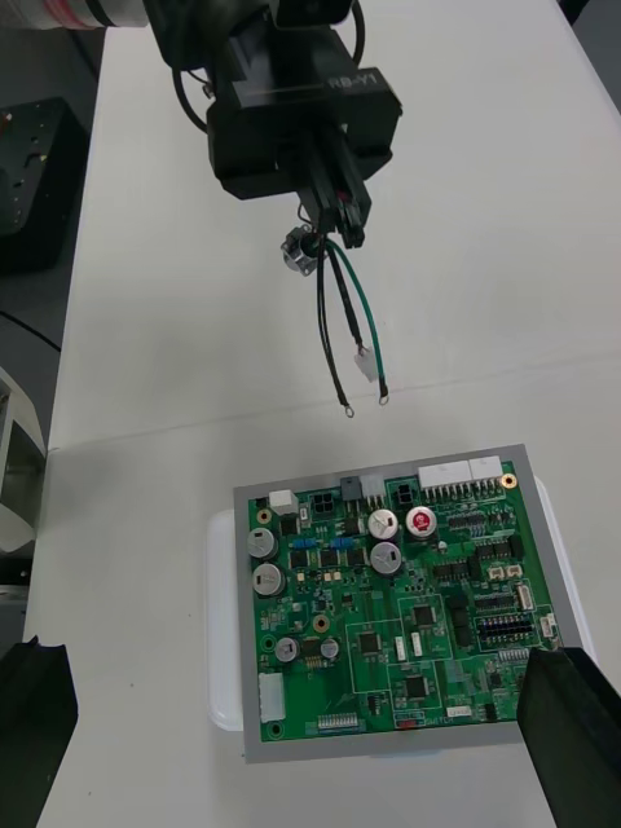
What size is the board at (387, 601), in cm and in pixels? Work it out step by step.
True size ≈ 16.9 cm
Endpoints: (254, 616), (544, 584)
Size in the image = √((544 − 254)² + (616 − 584)²) = 292 px
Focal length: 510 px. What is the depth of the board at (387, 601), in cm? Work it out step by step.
Depth = focal length × true size / size in the image = 510 × 16.9 / 292 = 29.5 cm
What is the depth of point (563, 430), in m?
0.47
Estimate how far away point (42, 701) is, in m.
0.08
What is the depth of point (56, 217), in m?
1.77
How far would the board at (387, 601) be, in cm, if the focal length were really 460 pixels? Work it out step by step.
Depth = focal length × true size / size in the image = 460 × 16.9 / 292 = 26.6 cm
